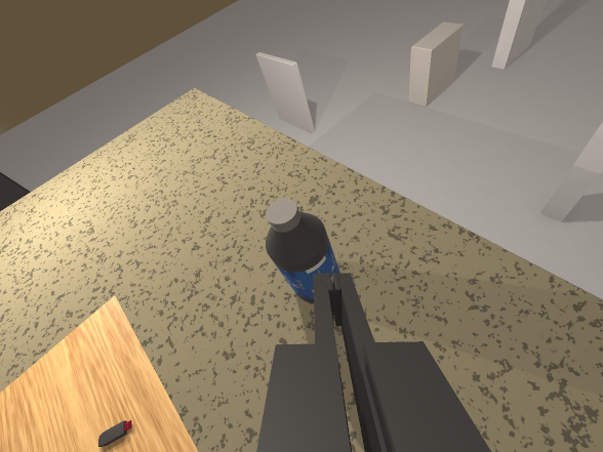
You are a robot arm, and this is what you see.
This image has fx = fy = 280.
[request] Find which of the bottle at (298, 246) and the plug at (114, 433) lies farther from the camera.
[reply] The plug
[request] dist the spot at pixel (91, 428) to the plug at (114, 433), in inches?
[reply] 1.6 inches
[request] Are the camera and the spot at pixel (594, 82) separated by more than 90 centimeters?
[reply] Yes
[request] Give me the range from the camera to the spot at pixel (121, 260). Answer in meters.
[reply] 0.491 meters
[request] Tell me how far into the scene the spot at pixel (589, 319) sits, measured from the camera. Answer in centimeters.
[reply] 26.8 centimeters
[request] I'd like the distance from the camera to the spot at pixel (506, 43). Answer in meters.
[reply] 1.652 meters
